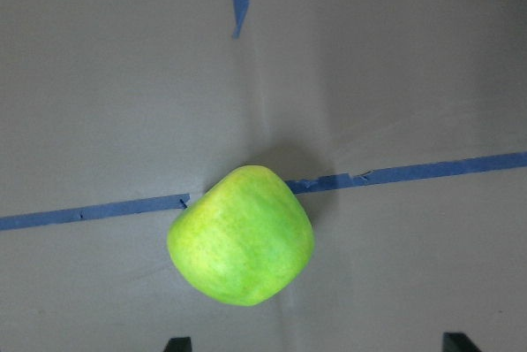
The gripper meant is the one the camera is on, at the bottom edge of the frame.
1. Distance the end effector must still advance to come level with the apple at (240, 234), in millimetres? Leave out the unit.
64
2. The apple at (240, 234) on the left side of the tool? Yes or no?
yes
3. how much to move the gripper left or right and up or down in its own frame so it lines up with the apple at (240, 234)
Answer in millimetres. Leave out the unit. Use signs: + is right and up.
-36, 30
